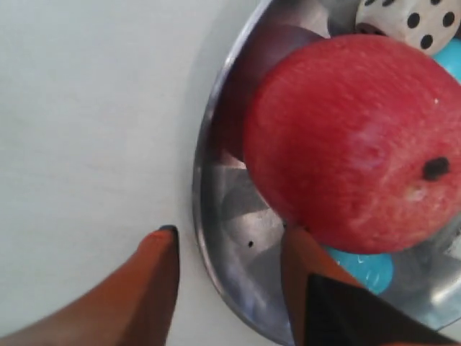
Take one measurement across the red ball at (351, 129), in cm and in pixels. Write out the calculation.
True size ≈ 7.3 cm
Edges: (351, 34), (351, 252)
Apparent size = 252 − 34 = 218 px
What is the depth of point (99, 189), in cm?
15.5
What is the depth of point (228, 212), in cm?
16.9
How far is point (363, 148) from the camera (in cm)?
10.6
